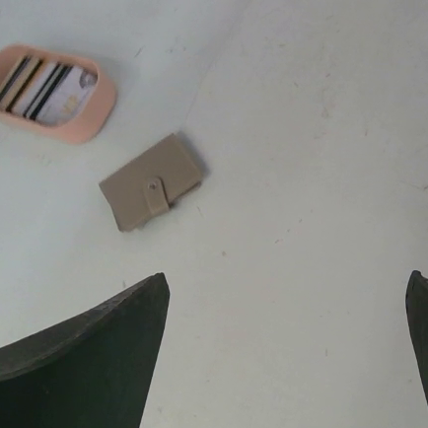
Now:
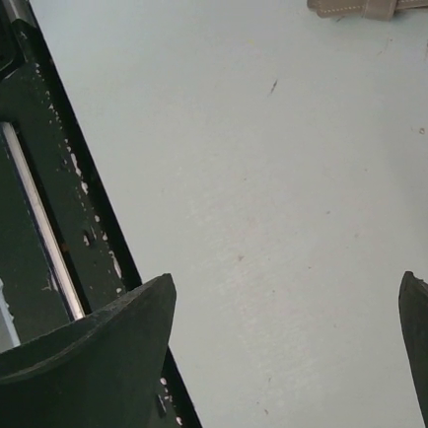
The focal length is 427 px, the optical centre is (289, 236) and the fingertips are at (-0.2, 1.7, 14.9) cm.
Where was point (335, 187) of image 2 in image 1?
[195, 318]
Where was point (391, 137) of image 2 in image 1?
[210, 267]
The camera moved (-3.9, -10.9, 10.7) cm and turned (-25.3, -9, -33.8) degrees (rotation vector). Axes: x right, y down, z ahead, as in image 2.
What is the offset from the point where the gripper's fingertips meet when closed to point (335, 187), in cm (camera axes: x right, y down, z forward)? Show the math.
Match in image 1: (195, 318)
Lens distortion: small
With the camera's turn undone = (195, 318) rotated by (25.3, 9, 33.8) degrees = (284, 89)
Parallax in y = 89 - 187 = -98 px
Pixels from centre = 89 - 236 = -147 px
Depth = (focal length * move down - pixels from centre * move ahead) / parallax = (427 * (-10.9) - (-147) * 10.7) / (-98) = (-4654.3 - (-1572.9)) / (-98) = -3081.4 / (-98) = 31.4 cm
Right of the camera = (x - centre x) * depth / focal length = (335 - 289) * 31.4 / 427 = 3.4 cm
Down from the camera = (y - centre y) * depth / focal length = (187 - 236) * 31.4 / 427 = -3.6 cm
Offset = (right, down, depth) - fingertips = (3.4, -3.6, 31.4) - (-0.2, 1.7, 14.9) = (3.6, -5.3, 16.5) cm
Between the fingers? no
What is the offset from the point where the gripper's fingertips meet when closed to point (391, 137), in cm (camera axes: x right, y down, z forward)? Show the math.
Match in image 1: (210, 267)
Lens distortion: small
With the camera's turn undone = (210, 267) rotated by (25.3, 9, 33.8) degrees = (325, 49)
Parallax in y = 49 - 137 = -88 px
Pixels from centre = 49 - 236 = -187 px
Depth = (focal length * move down - pixels from centre * move ahead) / parallax = (427 * (-10.9) - (-187) * 10.7) / (-88) = (-4654.3 - (-2000.9)) / (-88) = -2653.4 / (-88) = 30.2 cm
Right of the camera = (x - centre x) * depth / focal length = (391 - 289) * 30.2 / 427 = 7.2 cm
Down from the camera = (y - centre y) * depth / focal length = (137 - 236) * 30.2 / 427 = -7.0 cm
Offset = (right, down, depth) - fingertips = (7.2, -7.0, 30.2) - (-0.2, 1.7, 14.9) = (7.4, -8.7, 15.3) cm
Between the fingers? no
